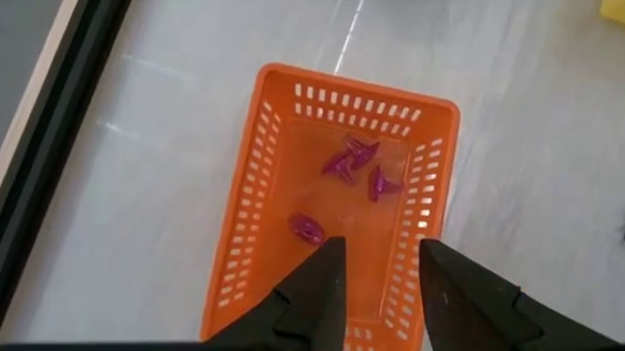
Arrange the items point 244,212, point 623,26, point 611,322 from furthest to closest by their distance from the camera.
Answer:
point 623,26 → point 611,322 → point 244,212

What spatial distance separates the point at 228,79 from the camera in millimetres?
289

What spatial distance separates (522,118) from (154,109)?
0.252 m

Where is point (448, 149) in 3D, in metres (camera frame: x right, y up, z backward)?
(0.074, 0.014, -0.222)

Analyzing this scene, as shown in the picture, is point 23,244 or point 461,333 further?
point 23,244

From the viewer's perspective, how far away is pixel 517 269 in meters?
0.271

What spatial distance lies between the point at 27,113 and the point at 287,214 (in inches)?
7.08

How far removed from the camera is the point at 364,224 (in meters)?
0.272

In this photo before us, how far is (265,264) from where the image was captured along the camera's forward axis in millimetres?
270

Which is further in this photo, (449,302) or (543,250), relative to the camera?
(543,250)

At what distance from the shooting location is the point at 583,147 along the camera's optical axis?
279mm

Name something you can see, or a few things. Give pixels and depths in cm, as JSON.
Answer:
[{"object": "orange basket", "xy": [255, 199], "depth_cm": 25.2}]

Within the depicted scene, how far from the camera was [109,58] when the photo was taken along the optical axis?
29.2 cm

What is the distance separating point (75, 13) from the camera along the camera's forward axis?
0.280m

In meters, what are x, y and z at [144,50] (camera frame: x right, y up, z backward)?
(-0.113, 0.084, -0.292)

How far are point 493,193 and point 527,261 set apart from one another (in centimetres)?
5.2

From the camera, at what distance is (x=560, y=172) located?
277 millimetres

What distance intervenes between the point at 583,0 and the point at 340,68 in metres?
0.187
